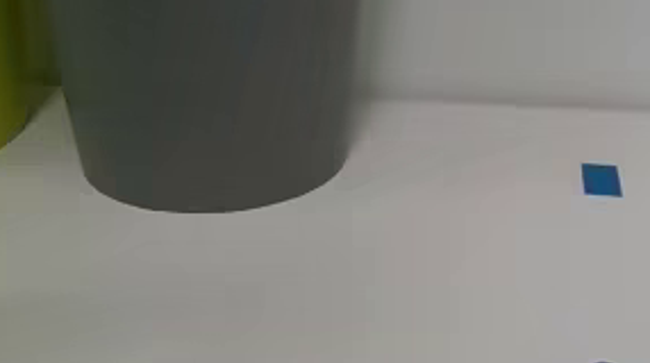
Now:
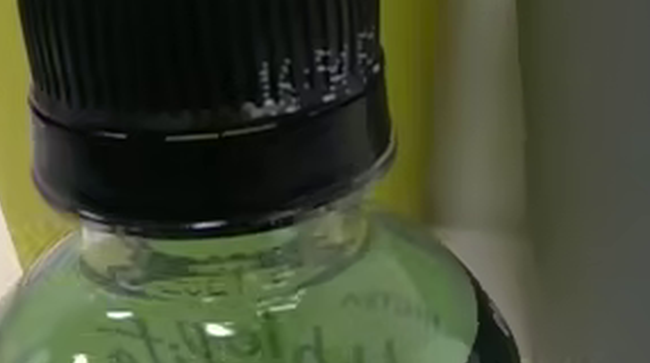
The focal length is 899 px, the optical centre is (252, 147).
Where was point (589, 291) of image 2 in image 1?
[63, 68]
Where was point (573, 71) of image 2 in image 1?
out of view
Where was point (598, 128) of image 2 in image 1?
out of view
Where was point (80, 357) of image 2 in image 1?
out of view
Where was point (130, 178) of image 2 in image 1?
out of view
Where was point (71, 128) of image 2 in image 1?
out of view
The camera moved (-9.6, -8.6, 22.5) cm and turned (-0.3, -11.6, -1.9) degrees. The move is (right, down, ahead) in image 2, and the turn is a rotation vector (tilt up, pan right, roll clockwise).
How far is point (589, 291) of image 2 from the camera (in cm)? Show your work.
In image 1: (63, 68)
Lens distortion: small
Corrected for the turn = (63, 68) rotated by (0.3, 11.6, 1.9) degrees = (250, 62)
Parallax in x = 250 − 589 = -339 px
Pixels from centre = 250 − 252 = -2 px
Depth = (focal length × move right − pixels from centre × move ahead) / parallax = (899 × (-9.6) − (-2) × 22.5) / (-339) = (-8630.4 − (-45)) / (-339) = -8585.4 / (-339) = 25.3 cm
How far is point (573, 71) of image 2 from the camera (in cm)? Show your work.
In image 1: out of view, so can't triangulate
Depth ≈ 22.7 cm
